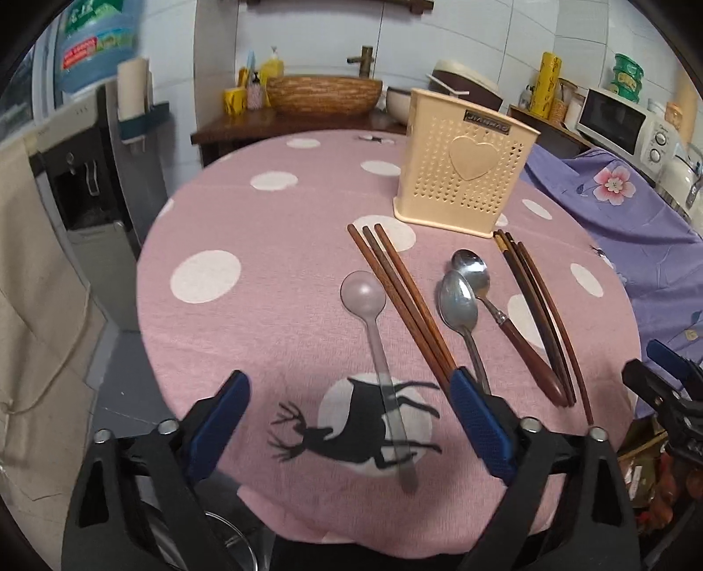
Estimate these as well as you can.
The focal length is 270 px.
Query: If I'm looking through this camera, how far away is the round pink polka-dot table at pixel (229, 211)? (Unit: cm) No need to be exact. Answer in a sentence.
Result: The depth of the round pink polka-dot table at pixel (229, 211) is 29cm.
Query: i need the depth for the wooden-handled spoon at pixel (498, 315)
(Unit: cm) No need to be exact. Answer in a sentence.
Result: Relative to the camera, the wooden-handled spoon at pixel (498, 315) sits at a depth of 22cm.
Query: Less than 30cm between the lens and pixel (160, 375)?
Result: yes
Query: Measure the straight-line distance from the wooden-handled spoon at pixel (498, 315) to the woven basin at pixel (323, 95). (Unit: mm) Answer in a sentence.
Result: In the real scene, the wooden-handled spoon at pixel (498, 315) and the woven basin at pixel (323, 95) are separated by 725mm, point to point.
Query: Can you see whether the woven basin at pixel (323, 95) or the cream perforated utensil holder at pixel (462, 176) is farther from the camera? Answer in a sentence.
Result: In this photo, of the woven basin at pixel (323, 95) and the cream perforated utensil holder at pixel (462, 176), the more distant one is the woven basin.
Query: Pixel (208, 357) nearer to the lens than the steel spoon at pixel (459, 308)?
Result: yes
